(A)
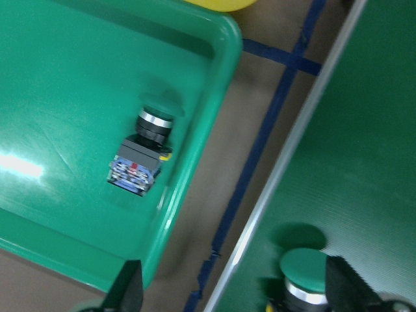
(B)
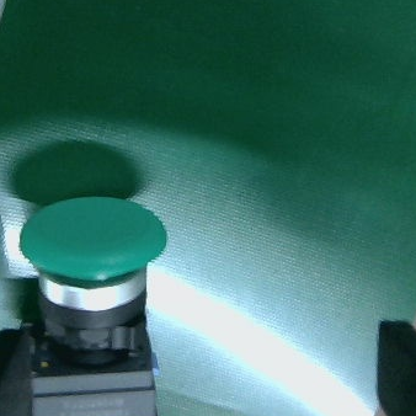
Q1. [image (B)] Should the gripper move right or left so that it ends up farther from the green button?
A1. right

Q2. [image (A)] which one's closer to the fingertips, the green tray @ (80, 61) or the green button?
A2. green button

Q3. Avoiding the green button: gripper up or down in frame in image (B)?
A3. down

